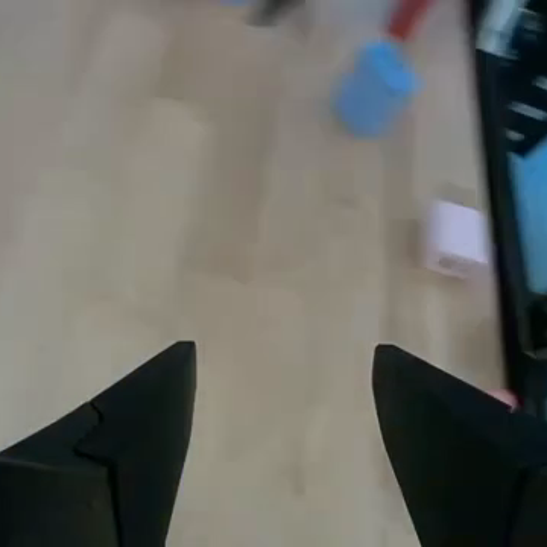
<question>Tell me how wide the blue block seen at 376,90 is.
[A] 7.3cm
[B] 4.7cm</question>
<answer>B</answer>
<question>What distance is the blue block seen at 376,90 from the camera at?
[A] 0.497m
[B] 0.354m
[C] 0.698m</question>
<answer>B</answer>
